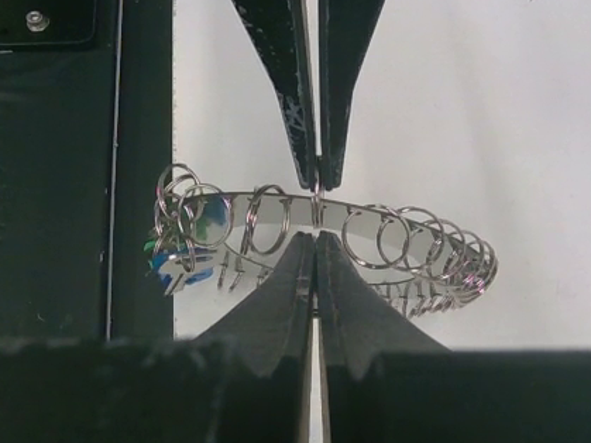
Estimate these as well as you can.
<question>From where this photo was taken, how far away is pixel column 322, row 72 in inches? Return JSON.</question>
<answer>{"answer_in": 5.5}</answer>
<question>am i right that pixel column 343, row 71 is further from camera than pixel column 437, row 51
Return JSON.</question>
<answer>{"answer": false}</answer>
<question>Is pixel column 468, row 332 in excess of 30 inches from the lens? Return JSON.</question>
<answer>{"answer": false}</answer>
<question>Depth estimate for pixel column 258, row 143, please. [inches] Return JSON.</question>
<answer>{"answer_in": 13.6}</answer>
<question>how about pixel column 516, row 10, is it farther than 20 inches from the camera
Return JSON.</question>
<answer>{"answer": false}</answer>
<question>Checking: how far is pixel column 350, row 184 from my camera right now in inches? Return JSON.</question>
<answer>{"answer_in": 13.4}</answer>
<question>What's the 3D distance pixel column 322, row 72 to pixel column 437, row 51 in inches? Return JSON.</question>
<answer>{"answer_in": 10.6}</answer>
